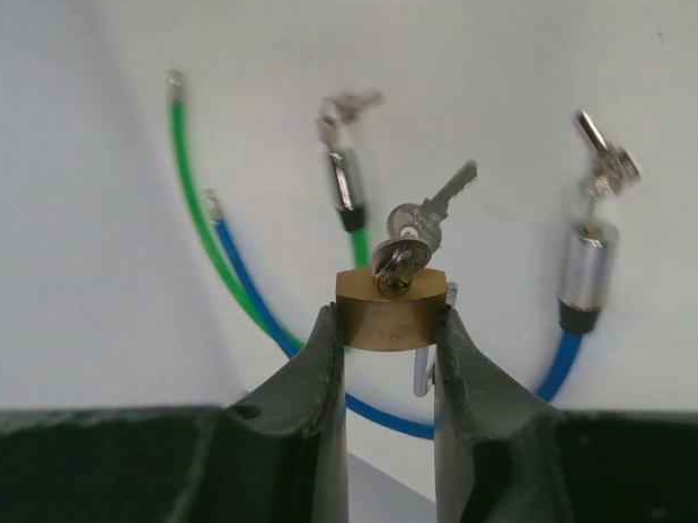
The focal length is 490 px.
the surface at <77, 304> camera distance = 58.0 centimeters
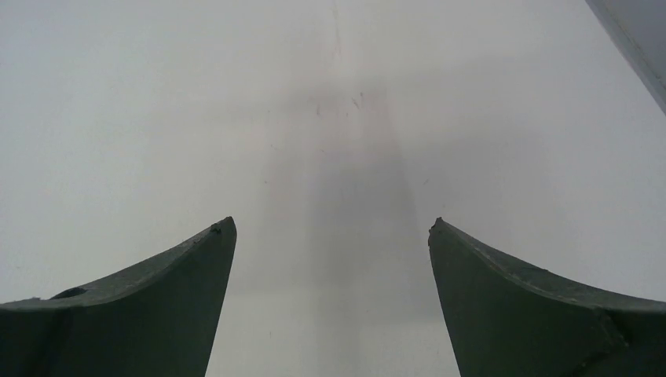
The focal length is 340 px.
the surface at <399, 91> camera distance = 28.0 centimeters
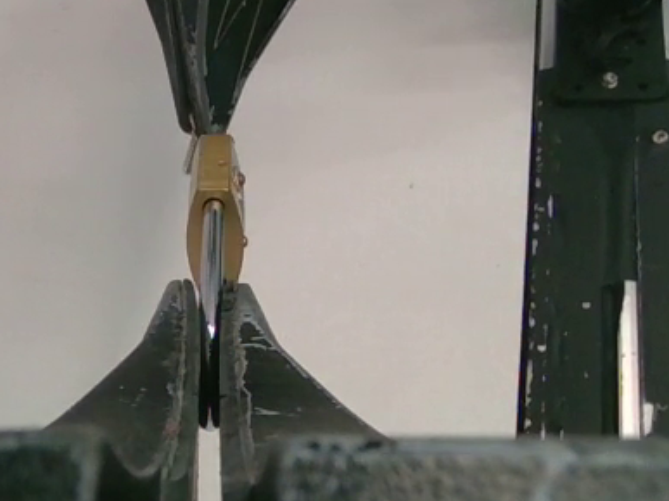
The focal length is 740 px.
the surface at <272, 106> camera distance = 59.8 centimeters
